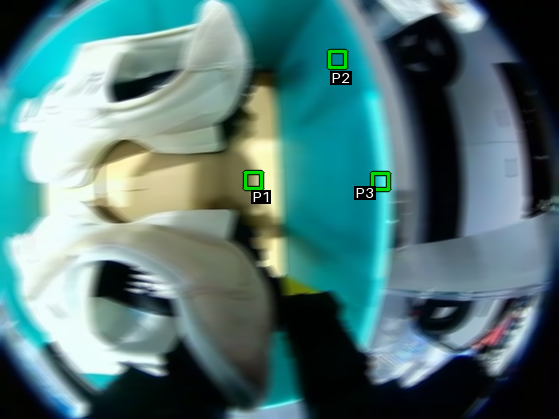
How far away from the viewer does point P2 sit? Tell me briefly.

Depth: 8cm.

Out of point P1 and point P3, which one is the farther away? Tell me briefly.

Farther: point P1

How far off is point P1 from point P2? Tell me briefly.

It comes to 14cm.

